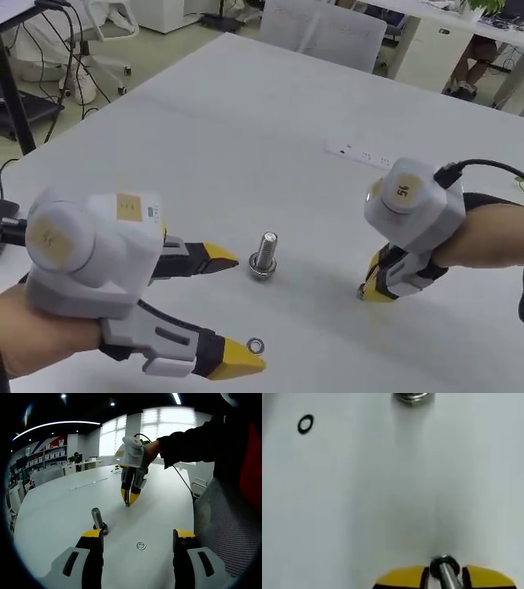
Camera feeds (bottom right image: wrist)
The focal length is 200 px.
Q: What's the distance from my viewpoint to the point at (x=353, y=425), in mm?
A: 158 mm
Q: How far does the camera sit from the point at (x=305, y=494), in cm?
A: 15.7 cm
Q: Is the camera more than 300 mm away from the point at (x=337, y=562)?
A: no
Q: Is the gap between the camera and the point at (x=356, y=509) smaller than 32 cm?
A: yes
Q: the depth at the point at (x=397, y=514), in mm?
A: 142 mm
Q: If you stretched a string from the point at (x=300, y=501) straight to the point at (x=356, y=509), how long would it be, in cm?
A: 5.2 cm
